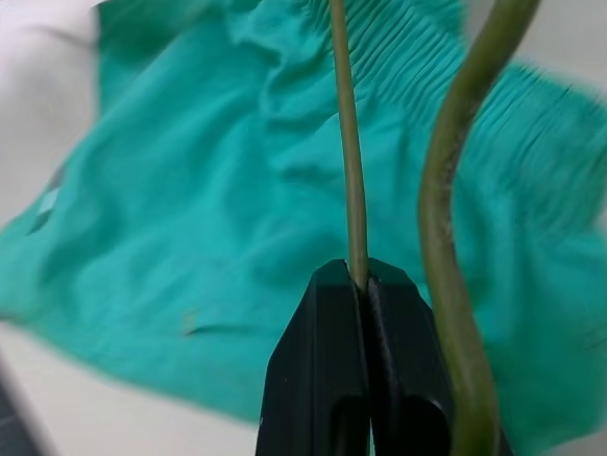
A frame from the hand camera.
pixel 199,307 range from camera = 17.8 cm
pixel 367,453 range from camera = 6.1 cm
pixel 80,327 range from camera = 19.5 cm
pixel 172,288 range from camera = 18.1 cm
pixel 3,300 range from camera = 22.8 cm
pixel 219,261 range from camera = 17.3 cm
